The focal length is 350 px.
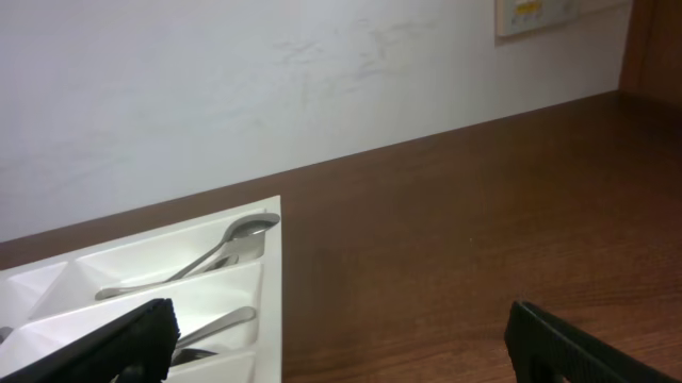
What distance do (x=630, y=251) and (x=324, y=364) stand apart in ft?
0.932

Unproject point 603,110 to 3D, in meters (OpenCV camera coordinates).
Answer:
(0.425, -0.128, 0.547)

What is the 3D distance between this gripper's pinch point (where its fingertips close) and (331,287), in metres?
0.258

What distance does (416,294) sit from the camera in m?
0.315

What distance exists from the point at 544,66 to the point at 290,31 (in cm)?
41.4

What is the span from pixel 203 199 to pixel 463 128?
46.9 centimetres

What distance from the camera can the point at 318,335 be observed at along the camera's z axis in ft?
0.983

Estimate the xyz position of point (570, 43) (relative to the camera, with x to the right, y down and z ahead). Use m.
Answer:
(0.373, -0.236, 0.549)

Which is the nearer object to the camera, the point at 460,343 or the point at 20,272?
the point at 460,343

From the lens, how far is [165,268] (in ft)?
1.414

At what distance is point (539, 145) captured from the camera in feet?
1.627

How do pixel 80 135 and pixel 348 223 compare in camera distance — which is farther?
pixel 80 135

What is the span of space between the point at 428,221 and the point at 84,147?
576 mm

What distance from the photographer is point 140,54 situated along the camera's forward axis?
51.9 centimetres

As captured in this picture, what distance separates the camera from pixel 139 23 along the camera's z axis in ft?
1.630

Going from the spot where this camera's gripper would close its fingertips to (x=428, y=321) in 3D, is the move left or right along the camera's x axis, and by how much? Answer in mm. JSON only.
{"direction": "right", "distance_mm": 76}

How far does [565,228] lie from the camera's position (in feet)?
1.129

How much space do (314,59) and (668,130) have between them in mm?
497

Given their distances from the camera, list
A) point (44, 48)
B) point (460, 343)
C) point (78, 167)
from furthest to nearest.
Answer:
point (78, 167) → point (44, 48) → point (460, 343)

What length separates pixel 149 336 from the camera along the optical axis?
3.24 inches

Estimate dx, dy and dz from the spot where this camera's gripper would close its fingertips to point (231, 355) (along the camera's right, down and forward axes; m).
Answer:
(-0.075, 0.083, 0.150)

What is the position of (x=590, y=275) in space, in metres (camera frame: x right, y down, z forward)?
(0.215, 0.072, 0.291)

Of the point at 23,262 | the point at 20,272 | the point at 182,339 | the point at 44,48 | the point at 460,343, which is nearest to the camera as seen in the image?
the point at 460,343

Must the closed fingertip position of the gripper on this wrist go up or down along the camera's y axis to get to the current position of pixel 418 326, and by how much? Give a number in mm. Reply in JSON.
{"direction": "down", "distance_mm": 78}

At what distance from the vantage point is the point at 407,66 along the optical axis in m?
0.548

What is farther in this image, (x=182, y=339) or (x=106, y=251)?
(x=106, y=251)

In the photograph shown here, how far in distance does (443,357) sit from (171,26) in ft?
1.786
